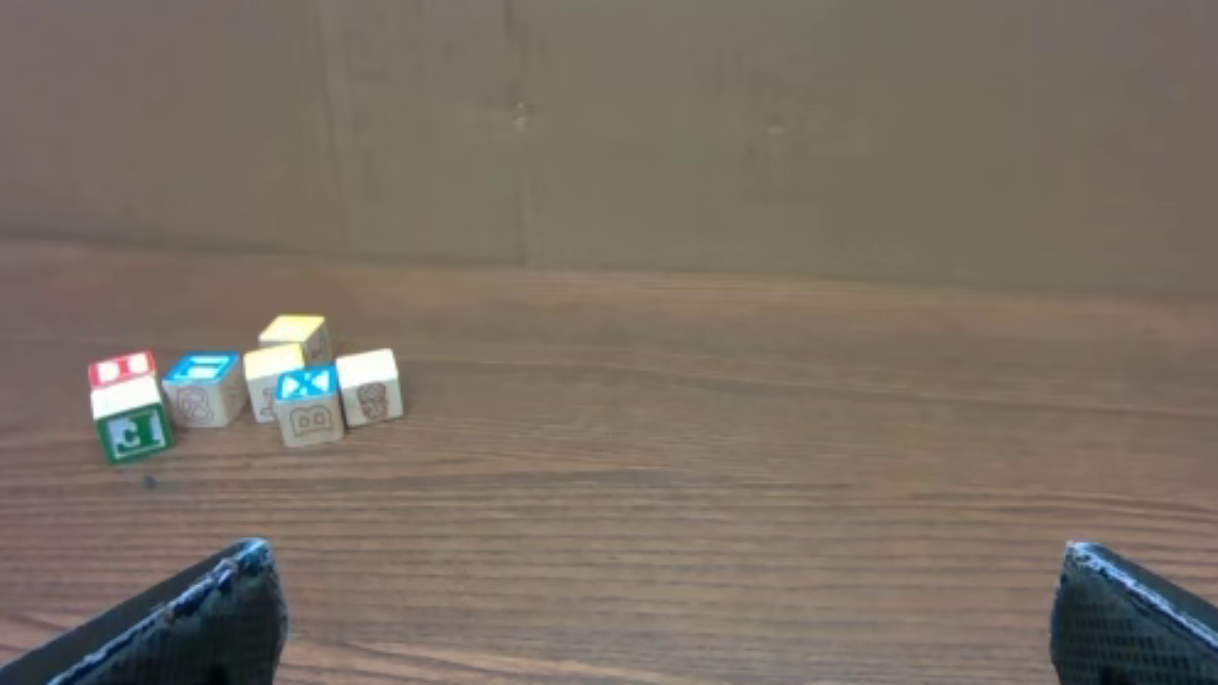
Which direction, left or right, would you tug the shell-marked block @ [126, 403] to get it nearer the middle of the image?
right
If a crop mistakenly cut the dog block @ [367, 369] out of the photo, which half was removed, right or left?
left
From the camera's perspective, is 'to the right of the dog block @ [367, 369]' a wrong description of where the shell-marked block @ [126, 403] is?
yes
